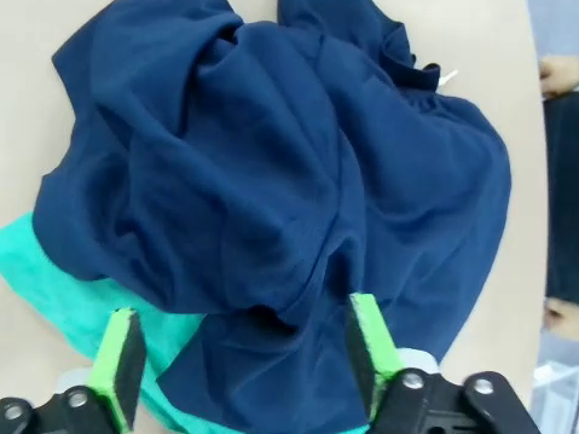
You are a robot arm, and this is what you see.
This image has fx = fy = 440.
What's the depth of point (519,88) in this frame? Approx. 38.8 centimetres
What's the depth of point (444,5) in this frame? Approx. 37.1 centimetres
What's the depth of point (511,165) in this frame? Approx. 38.9 centimetres
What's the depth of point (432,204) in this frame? Approx. 26.1 centimetres
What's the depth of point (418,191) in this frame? Approx. 25.7 centimetres
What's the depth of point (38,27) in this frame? Approx. 30.8 centimetres
